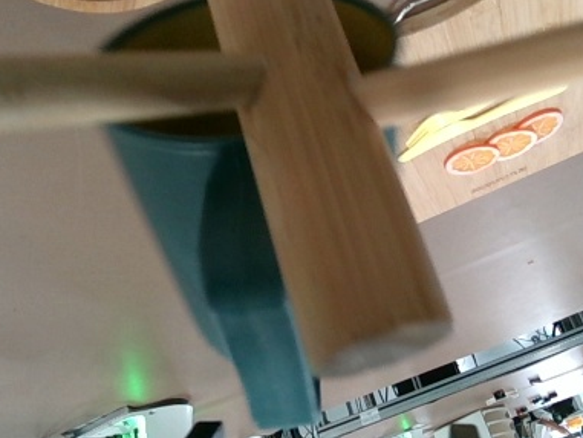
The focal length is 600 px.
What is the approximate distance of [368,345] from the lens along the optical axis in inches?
3.26

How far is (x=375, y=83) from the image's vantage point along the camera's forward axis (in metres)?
0.102

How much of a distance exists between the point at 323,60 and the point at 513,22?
0.401 metres

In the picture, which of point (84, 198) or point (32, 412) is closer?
point (84, 198)

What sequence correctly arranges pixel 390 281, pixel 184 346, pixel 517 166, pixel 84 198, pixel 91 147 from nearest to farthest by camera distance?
pixel 390 281, pixel 91 147, pixel 84 198, pixel 517 166, pixel 184 346

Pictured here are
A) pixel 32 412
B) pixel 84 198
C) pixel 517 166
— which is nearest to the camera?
pixel 84 198

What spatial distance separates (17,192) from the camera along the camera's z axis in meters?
0.514

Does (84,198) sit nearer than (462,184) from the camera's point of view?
Yes

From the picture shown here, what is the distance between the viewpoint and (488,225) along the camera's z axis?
2.754 feet

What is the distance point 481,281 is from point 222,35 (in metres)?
1.026

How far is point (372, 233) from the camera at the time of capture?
0.089 m

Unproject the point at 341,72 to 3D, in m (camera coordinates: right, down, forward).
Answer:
(0.009, -0.026, 0.105)

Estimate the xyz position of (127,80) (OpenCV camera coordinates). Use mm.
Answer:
(-24, -20, 92)

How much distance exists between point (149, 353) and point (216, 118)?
2.815 ft

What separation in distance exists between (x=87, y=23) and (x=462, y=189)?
0.442 meters

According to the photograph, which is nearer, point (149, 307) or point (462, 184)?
point (462, 184)

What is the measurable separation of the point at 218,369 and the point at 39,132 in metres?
0.724

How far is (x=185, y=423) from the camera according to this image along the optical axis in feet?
3.966

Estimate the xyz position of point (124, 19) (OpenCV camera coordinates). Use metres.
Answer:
(-0.102, -0.124, 0.391)

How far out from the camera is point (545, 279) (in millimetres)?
1175

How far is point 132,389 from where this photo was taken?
105.6 centimetres

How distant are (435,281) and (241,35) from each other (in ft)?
0.189

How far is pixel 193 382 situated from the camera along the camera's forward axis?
3.684ft
